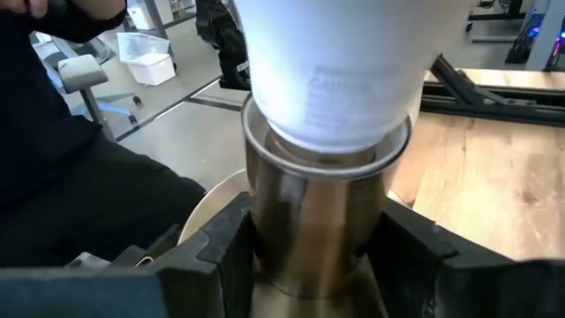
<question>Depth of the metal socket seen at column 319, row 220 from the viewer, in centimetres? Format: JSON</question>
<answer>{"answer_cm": 6.9}</answer>
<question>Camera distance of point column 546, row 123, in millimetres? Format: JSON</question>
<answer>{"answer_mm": 382}</answer>
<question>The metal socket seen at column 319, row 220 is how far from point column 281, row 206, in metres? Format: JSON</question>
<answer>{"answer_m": 0.010}</answer>
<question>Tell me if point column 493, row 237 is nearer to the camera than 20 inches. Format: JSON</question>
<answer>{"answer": true}</answer>
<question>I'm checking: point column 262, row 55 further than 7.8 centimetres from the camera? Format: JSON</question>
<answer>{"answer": false}</answer>
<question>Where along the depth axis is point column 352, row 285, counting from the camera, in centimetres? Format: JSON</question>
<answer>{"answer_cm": 9.1}</answer>
